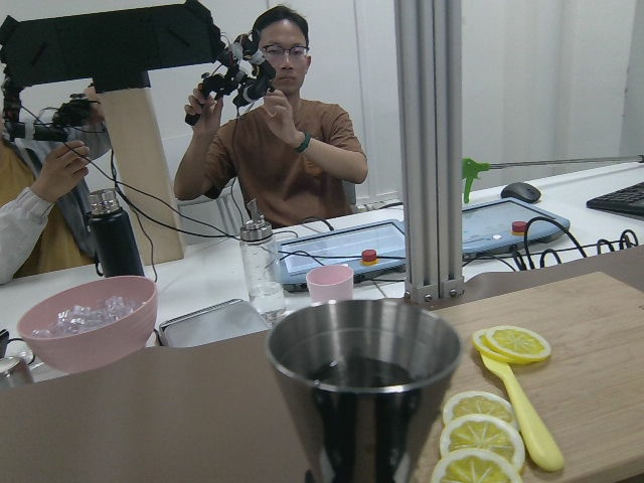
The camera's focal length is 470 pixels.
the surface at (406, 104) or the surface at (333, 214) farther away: the surface at (333, 214)
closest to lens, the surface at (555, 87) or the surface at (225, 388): the surface at (225, 388)
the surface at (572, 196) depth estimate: 119.4cm
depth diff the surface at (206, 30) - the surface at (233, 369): 49.1cm
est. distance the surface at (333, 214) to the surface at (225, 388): 111.0cm
